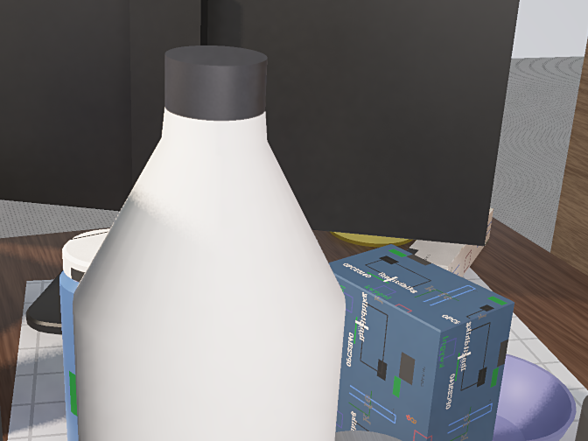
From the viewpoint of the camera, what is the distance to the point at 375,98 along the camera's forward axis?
70.2 centimetres

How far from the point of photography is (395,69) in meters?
0.691

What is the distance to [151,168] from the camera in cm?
26.4

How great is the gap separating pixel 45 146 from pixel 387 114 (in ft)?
0.949

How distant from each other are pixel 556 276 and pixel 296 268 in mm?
675

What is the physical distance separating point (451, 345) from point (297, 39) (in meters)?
0.335

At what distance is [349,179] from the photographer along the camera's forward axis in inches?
28.69

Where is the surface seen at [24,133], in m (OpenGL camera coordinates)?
(-0.227, 0.074, -0.750)

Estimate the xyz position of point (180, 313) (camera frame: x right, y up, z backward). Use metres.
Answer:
(-0.032, -0.026, -0.250)

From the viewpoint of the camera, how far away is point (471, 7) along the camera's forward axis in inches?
26.27

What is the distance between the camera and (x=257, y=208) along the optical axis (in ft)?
0.847

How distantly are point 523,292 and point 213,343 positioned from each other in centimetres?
64.4

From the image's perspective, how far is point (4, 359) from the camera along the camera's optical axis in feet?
2.249

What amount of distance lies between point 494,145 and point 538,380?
0.189 metres

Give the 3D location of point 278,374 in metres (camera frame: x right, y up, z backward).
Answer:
(-0.004, -0.045, -0.257)

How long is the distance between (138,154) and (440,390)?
1.194 ft

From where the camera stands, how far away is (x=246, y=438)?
261 millimetres

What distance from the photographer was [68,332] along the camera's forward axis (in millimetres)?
527
